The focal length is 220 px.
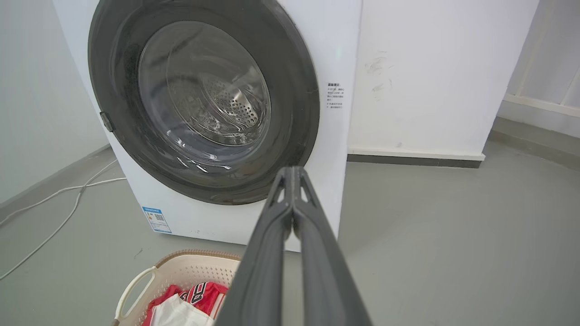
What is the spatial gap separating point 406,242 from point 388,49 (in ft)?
2.375

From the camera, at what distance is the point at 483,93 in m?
0.881

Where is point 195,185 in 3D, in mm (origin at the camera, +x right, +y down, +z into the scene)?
(-230, 60, 564)

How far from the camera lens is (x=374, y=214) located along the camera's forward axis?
32.86 inches

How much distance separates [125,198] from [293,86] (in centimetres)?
100.7

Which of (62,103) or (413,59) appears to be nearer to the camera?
(413,59)

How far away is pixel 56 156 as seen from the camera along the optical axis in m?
1.060

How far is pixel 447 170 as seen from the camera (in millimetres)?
1045

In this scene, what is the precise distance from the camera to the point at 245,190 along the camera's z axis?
0.531m

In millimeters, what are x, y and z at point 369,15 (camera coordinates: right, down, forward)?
(307, -546, 820)

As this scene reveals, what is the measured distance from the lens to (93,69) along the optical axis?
45.0 centimetres

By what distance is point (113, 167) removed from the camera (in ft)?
4.055

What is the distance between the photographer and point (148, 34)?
0.421 metres

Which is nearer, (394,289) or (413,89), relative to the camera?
(394,289)

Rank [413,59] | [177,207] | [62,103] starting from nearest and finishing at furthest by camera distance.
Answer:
[177,207], [413,59], [62,103]

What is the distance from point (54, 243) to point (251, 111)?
924 mm

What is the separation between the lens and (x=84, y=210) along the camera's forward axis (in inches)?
36.84

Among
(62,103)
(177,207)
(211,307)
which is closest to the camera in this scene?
(211,307)

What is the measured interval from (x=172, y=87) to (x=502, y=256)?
1040 millimetres

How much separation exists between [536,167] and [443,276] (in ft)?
3.024

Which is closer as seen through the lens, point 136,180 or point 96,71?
point 96,71

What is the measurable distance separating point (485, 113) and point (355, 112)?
21.47 inches

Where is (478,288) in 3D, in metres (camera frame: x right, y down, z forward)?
(0.518, 0.344, 0.579)
